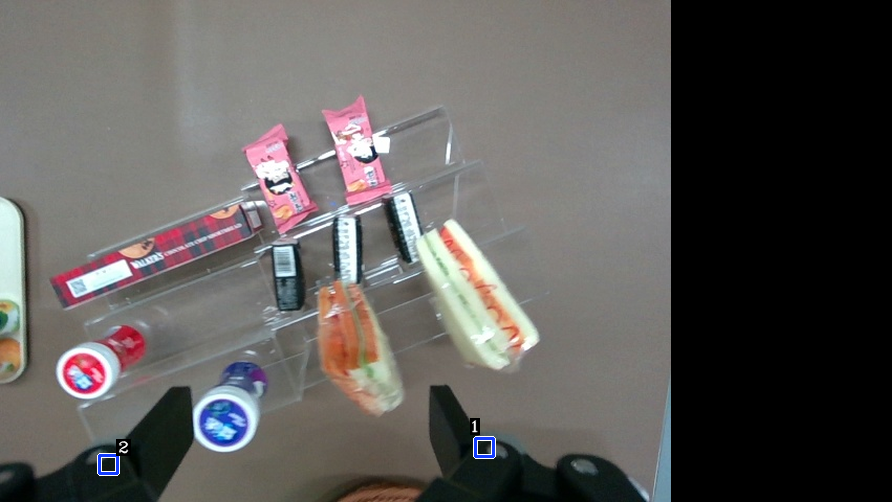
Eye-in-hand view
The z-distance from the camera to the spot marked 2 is 93 mm.
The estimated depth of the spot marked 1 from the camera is 97 mm.
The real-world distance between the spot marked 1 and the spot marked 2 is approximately 89 mm.
